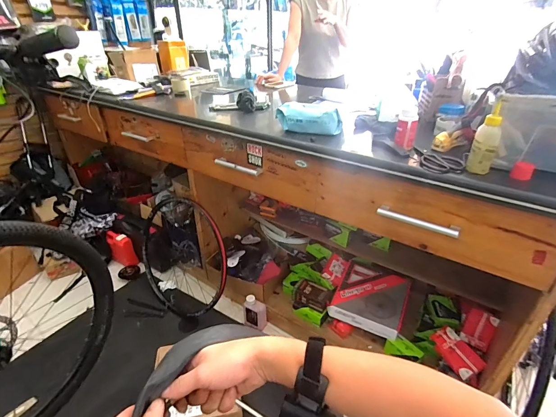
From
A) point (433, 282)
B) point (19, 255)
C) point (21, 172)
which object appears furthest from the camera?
point (21, 172)

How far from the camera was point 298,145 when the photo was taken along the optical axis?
0.87m

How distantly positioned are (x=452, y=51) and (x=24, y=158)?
2655 mm

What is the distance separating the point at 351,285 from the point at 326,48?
142.8 centimetres

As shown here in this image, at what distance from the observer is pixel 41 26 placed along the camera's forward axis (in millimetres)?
1789

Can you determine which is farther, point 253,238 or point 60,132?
point 60,132

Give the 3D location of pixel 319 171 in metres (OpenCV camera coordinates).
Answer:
(0.118, -0.104, 0.872)

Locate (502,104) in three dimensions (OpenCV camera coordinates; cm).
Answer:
(43.9, -20.4, 60.3)

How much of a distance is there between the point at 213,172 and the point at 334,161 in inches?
21.00

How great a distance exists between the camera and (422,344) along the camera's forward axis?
1152 mm

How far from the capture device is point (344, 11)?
71.59 inches

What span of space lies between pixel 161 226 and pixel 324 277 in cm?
85.6

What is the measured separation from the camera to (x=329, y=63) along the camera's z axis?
1.98m

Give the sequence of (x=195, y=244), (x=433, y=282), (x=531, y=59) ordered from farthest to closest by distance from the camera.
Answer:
(x=195, y=244), (x=433, y=282), (x=531, y=59)

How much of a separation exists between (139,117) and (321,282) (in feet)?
3.52

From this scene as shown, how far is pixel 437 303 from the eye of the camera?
1157 mm

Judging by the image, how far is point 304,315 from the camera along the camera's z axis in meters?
1.25

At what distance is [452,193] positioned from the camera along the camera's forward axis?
68.4 centimetres

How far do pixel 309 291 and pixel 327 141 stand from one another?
635 millimetres

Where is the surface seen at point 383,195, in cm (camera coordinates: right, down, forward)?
(27.0, -3.4, 78.6)

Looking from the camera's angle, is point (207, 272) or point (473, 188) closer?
point (473, 188)

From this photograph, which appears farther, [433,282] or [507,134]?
[433,282]

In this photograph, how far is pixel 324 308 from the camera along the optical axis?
1203 mm
